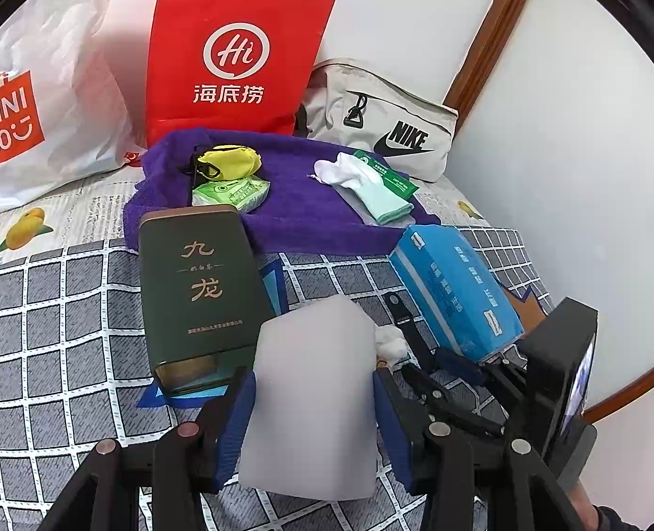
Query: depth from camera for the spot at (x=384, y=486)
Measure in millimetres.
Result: I'd say 160 millimetres.
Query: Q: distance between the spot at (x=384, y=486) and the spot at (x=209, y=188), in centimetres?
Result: Around 30.9 centimetres, point to point.
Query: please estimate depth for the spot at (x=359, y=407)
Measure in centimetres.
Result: I'd say 9.7 centimetres.
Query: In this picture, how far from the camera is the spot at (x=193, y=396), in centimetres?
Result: That's 16.6 centimetres.
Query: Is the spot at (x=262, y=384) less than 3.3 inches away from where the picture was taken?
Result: No
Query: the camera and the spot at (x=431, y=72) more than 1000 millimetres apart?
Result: No
